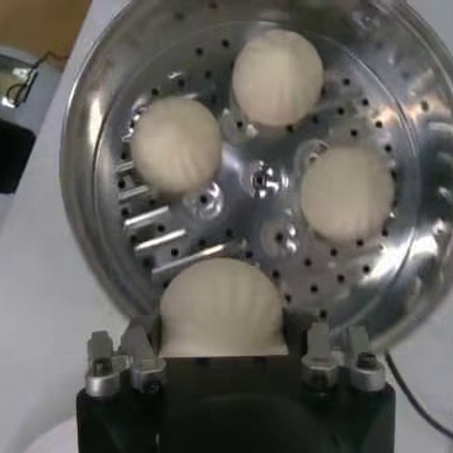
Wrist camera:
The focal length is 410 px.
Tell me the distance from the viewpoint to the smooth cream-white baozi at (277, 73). Approximately 320 millimetres.
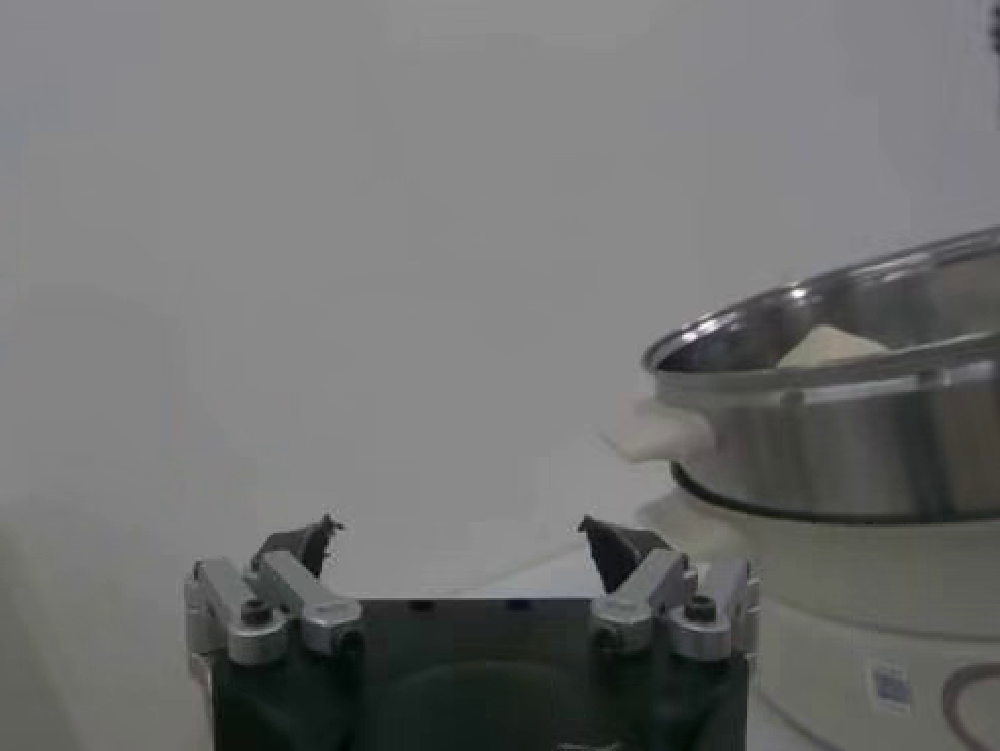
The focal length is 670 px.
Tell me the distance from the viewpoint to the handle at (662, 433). Approximately 350 millimetres.
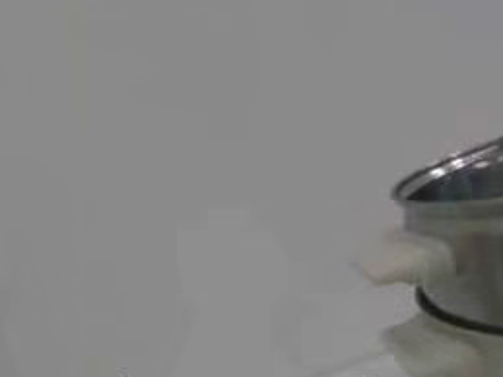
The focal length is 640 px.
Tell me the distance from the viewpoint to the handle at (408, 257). Approximately 358 millimetres.
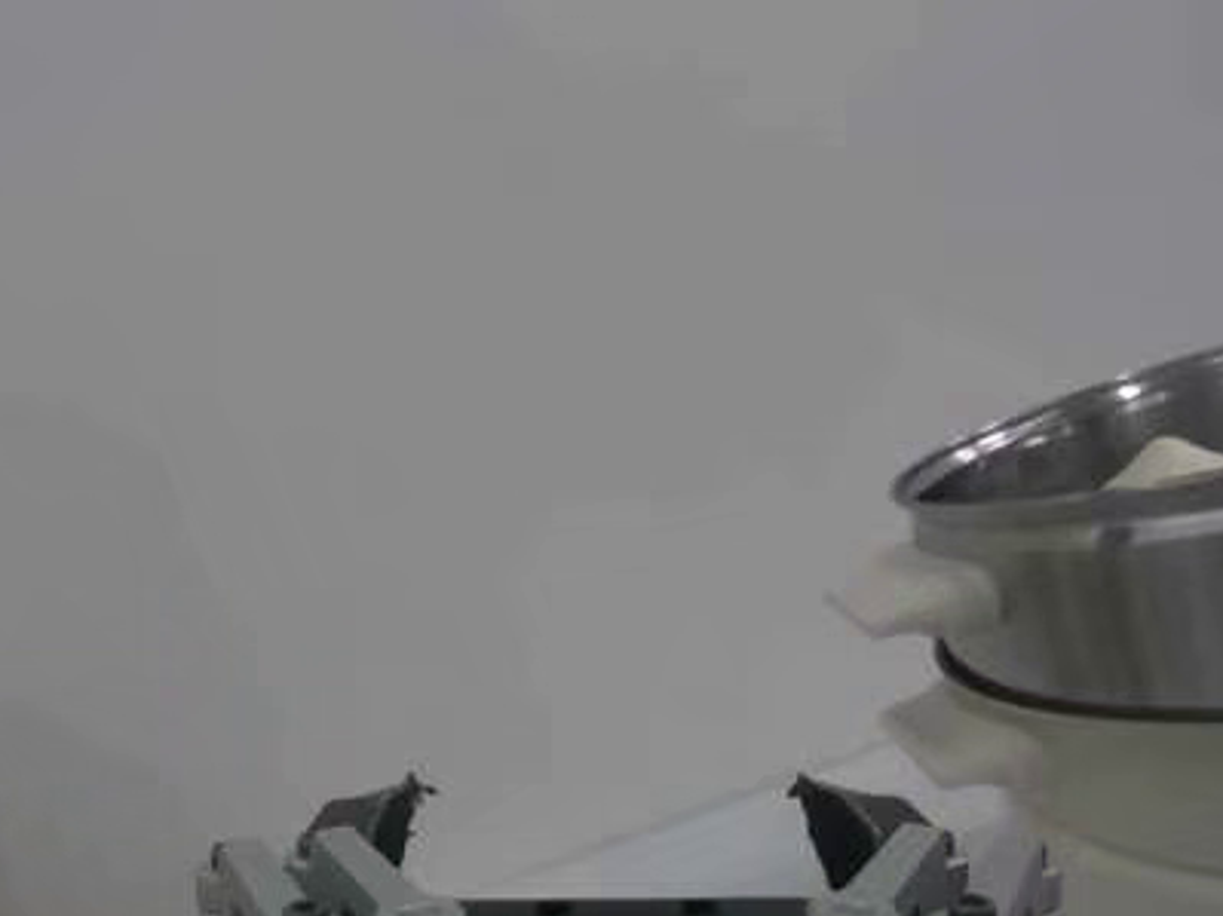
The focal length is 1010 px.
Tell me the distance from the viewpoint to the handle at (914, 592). Approximately 355 millimetres.
